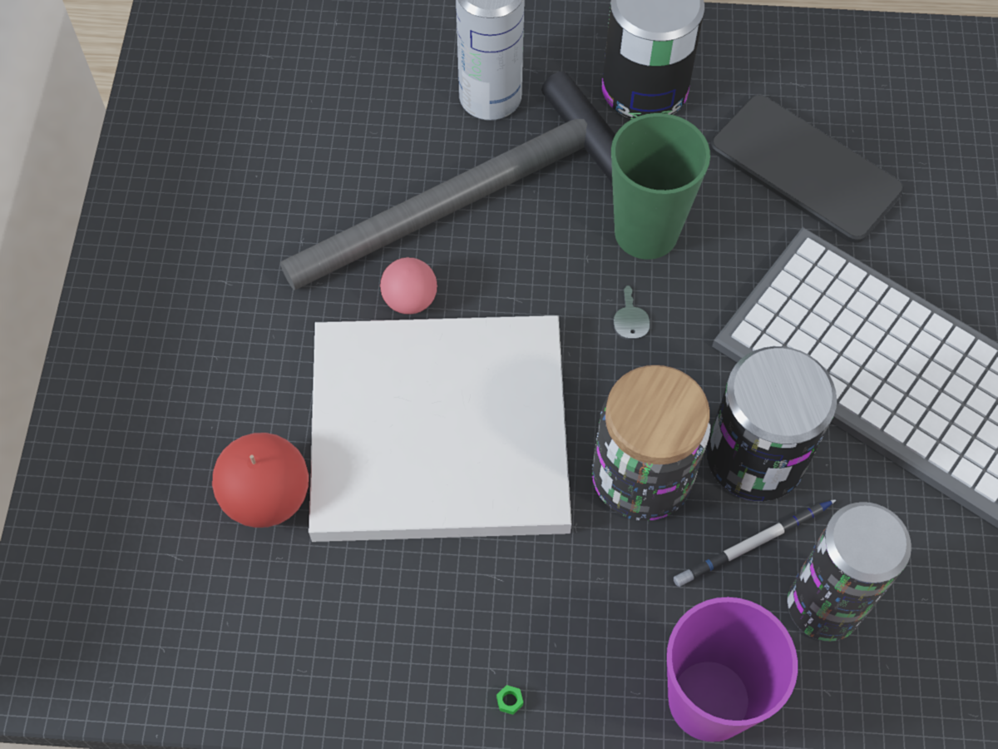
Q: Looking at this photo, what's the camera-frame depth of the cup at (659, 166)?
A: approx. 1082 millimetres
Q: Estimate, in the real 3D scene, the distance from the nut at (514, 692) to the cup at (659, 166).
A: approx. 423 millimetres
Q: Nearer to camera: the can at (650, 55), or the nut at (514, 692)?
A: the nut
